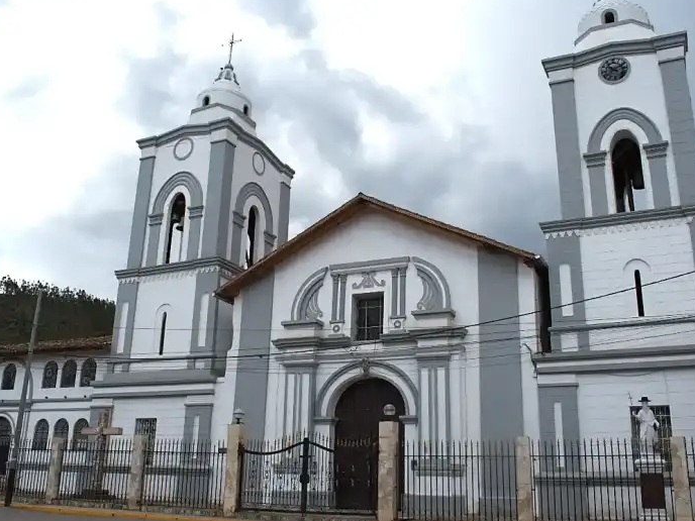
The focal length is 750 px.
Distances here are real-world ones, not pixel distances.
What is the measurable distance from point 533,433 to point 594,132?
321 inches

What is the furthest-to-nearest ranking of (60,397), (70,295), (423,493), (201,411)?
(70,295) > (60,397) > (201,411) > (423,493)

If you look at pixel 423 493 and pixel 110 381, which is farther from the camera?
pixel 110 381

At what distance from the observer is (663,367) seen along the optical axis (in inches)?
675

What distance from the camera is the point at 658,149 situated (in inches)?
756

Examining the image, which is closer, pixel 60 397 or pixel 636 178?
pixel 636 178

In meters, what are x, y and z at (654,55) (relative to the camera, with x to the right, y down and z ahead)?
(8.21, -5.51, 20.18)

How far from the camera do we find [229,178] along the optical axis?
24862mm

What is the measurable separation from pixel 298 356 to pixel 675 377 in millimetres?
9564

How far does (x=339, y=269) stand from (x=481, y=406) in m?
5.74

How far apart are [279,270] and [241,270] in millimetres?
2610

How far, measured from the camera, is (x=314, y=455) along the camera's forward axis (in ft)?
63.7

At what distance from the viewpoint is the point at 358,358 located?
20334 mm

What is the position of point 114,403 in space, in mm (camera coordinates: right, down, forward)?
(-7370, 4523, 23472)

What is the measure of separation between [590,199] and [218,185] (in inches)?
462

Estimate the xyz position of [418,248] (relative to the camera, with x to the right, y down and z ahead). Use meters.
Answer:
(1.98, -0.32, 20.84)

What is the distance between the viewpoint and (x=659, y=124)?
19496mm

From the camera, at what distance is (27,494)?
22.1m

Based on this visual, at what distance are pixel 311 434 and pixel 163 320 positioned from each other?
6993mm

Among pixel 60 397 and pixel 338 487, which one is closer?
pixel 338 487

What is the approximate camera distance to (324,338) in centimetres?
2089

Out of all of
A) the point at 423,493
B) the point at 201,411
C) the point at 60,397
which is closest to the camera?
the point at 423,493

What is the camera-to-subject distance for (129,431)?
75.2ft
